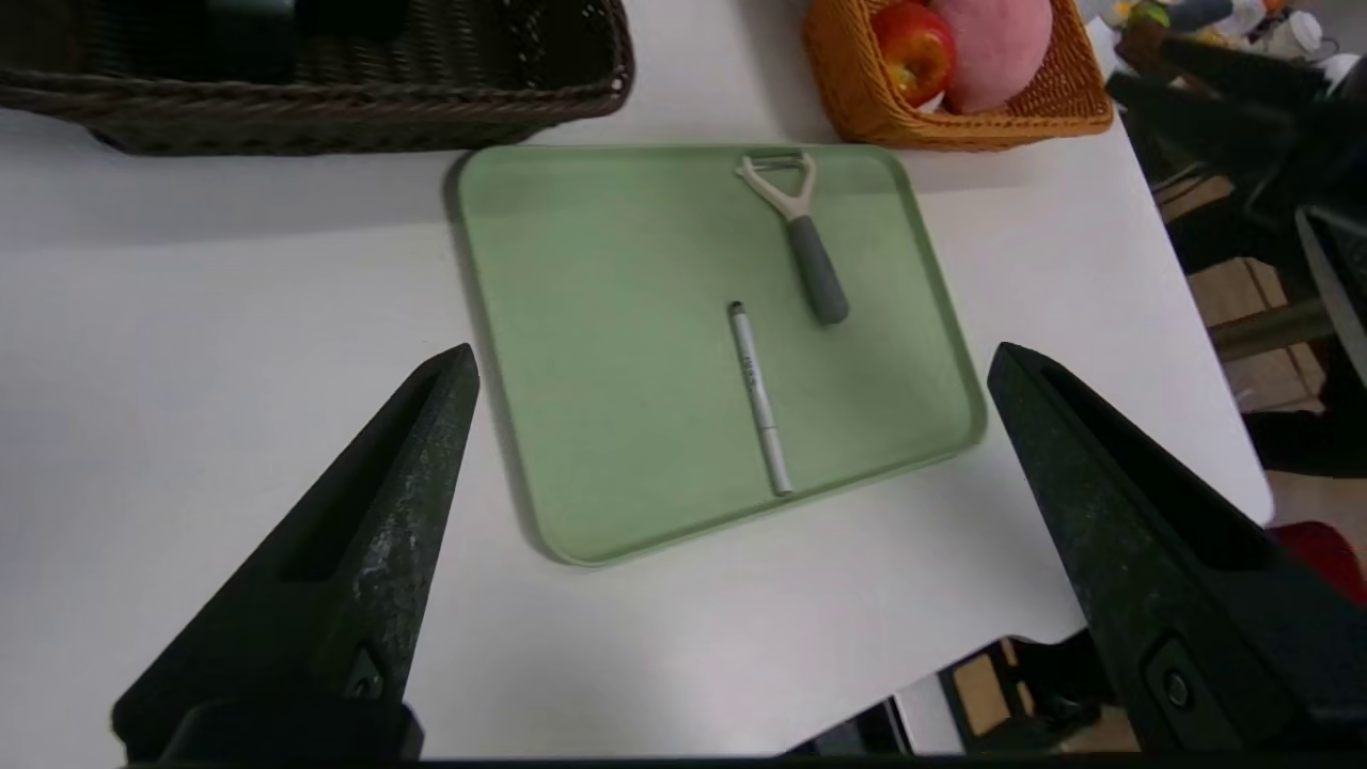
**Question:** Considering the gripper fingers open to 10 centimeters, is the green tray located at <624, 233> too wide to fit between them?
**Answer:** Yes

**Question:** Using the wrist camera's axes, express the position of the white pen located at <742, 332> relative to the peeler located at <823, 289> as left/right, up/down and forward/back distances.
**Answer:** Left: 6.2 centimeters / down: 3.3 centimeters / back: 2.4 centimeters

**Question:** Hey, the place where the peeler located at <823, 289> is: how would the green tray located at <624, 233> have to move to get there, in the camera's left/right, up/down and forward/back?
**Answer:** Right: 14.3 centimeters / down: 3.3 centimeters / forward: 3.9 centimeters

